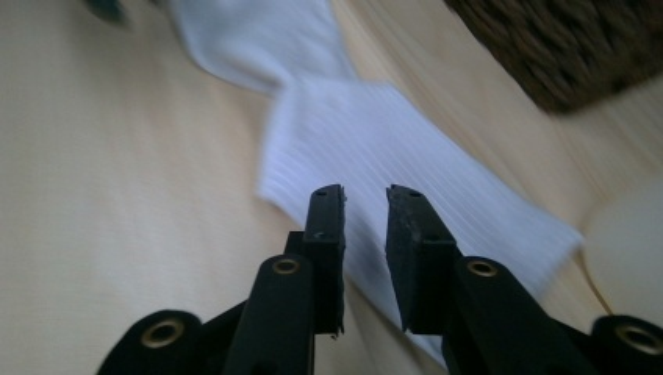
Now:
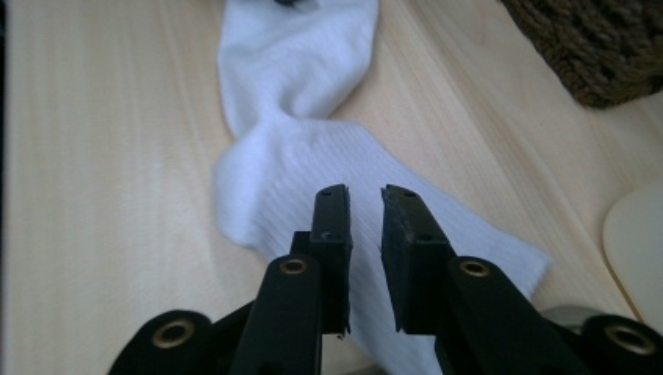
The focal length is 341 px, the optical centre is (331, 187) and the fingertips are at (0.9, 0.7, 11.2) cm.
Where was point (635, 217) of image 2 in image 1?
[615, 230]
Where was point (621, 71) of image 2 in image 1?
[582, 75]
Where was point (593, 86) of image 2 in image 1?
[555, 91]
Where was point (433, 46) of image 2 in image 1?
[387, 58]
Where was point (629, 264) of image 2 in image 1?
[614, 282]
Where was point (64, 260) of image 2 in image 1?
out of view
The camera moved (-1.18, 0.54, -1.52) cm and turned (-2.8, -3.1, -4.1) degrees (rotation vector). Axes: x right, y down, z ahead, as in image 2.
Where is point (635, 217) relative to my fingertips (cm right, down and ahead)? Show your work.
Match in image 1: (615, 230)
Lens distortion: small
Corrected for the turn = (615, 230) rotated by (2.8, 3.1, 4.1) degrees = (642, 236)
Disparity in y = 236 - 217 = 19 px
Pixels from centre = 236 - 187 = 49 px
Depth = (focal length * move down - pixels from centre * move ahead) / disparity = (341 * 0.54 - 49 * (-1.52)) / 19 = (184.14 - (-74.48)) / 19 = 258.62 / 19 = 13.6 cm
Right of the camera ≈ 12.3 cm
Down from the camera ≈ 1.2 cm
From the fingertips = (right, down, depth) - fingertips = (12.3, 1.2, 13.6) - (0.9, 0.7, 11.2) = (11.4, 0.5, 2.4) cm
Between the fingers? no
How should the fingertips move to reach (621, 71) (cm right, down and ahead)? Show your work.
Match in image 1: (582, 75)
Lens distortion: small
Corrected for the turn = (582, 75) rotated by (2.8, 3.1, 4.1) degrees = (625, 71)
Disparity in x = 625 - 621 = 4 px, too small to triangulate
Depth by eye ≈ 14.0 cm
Right of the camera = (x - centre x) * depth / focal length = (621 - 331) * 14.0 / 341 = 11.9 cm
Down from the camera = (y - centre y) * depth / focal length = (71 - 187) * 14.0 / 341 = -4.8 cm
From the fingertips = (right, down, depth) - fingertips = (11.9, -4.8, 14.0) - (0.9, 0.7, 11.2) = (11.0, -5.5, 2.8) cm
Between the fingers? no
